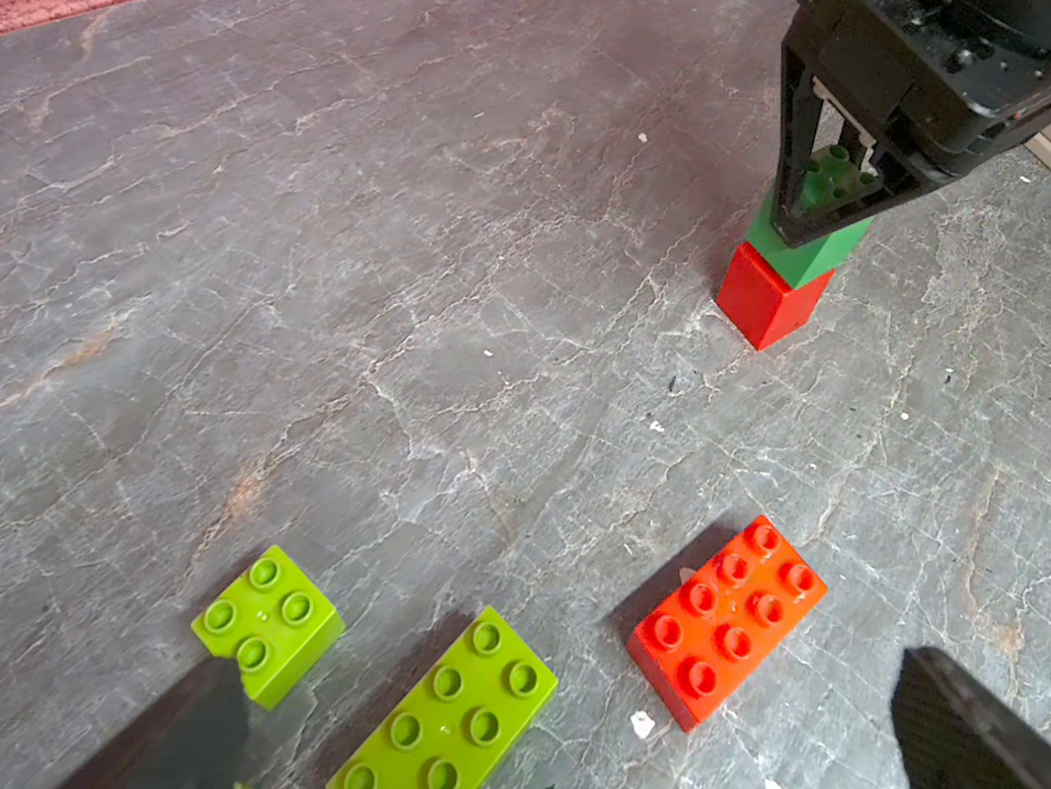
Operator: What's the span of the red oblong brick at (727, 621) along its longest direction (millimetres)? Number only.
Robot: 66
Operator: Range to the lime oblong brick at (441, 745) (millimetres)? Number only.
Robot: 194
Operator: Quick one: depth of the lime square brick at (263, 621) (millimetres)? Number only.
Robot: 208
